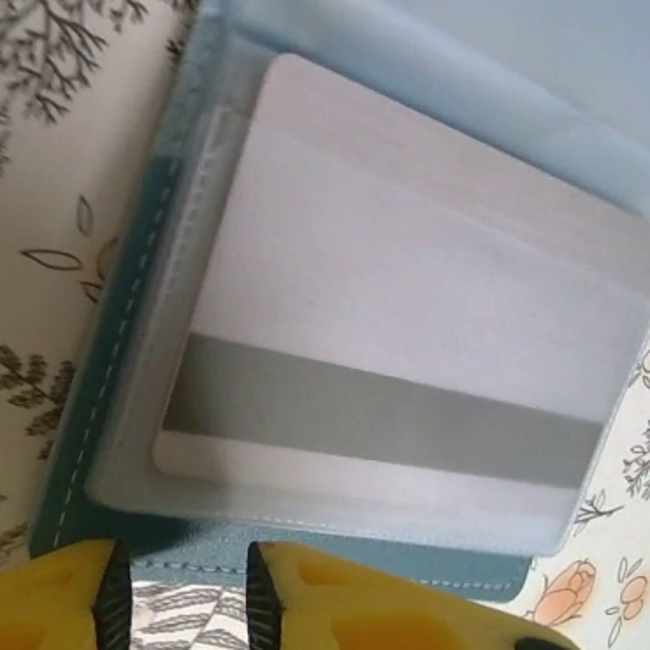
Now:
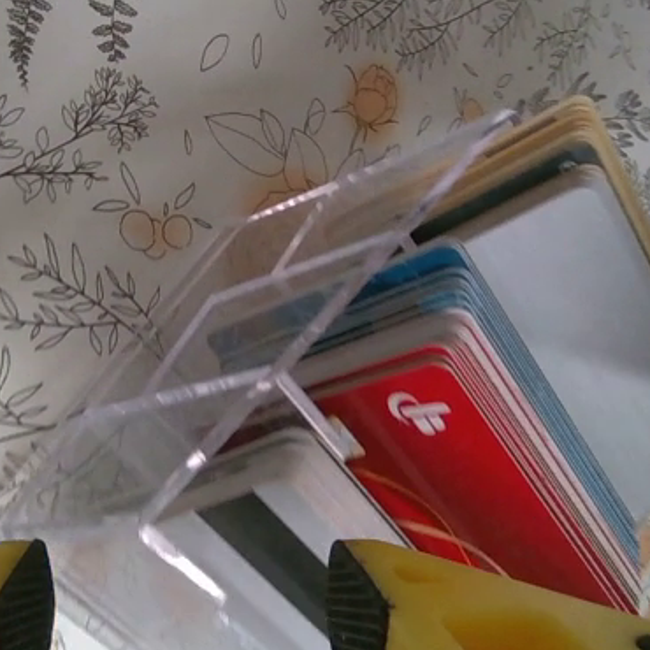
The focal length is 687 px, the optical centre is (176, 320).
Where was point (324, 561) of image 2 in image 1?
on the gripper
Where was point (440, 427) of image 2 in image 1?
out of view
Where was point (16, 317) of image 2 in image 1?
out of view
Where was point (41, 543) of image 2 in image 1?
on the gripper
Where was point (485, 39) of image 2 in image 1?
out of view
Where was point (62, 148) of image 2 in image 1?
out of view
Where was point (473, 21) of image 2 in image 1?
out of view
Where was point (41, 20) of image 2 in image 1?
out of view
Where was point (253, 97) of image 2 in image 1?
out of view
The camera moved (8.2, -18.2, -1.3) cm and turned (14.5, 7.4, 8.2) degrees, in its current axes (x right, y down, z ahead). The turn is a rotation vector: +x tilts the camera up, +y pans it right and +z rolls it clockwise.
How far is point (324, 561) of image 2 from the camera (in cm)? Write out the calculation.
Match in image 1: it moves with the camera, so can't triangulate
Depth by eye ≈ 12.5 cm
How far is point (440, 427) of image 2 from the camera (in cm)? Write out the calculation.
Match in image 1: out of view, so can't triangulate
Depth by eye ≈ 11.9 cm
